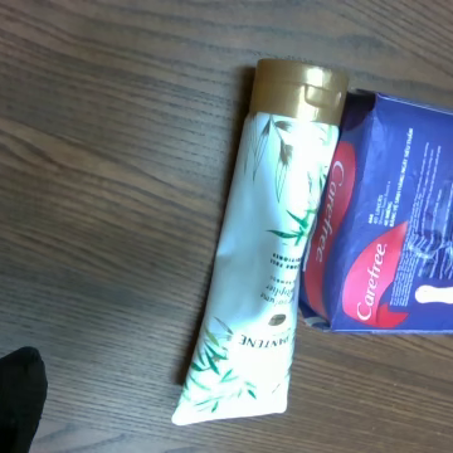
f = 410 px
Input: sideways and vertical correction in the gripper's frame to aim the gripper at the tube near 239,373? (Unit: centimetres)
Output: Left 0.7 cm, down 10.1 cm.
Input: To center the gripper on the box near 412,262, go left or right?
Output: Right.
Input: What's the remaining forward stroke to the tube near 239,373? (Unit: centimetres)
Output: 9.8 cm.
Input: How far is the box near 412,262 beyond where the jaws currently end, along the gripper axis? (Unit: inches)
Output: 4.3 in.
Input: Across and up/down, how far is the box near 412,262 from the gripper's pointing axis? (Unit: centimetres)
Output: Right 8.2 cm, down 3.6 cm.
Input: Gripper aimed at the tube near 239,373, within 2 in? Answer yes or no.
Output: No.
